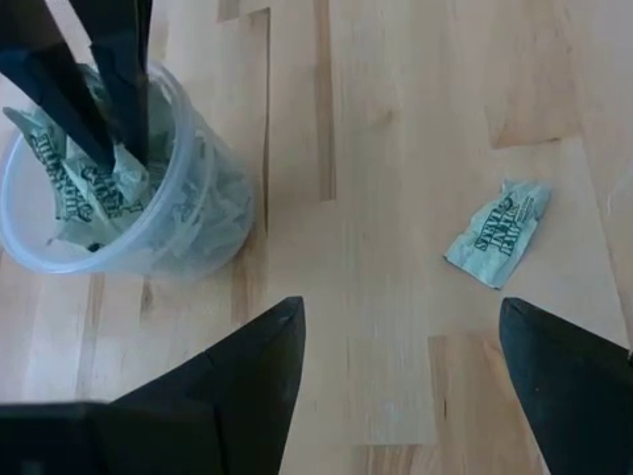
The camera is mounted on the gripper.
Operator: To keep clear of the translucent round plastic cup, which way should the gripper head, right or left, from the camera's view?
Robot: Right.
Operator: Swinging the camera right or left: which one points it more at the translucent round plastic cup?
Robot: Left.
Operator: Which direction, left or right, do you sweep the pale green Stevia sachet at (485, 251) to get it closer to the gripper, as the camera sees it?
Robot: Left.
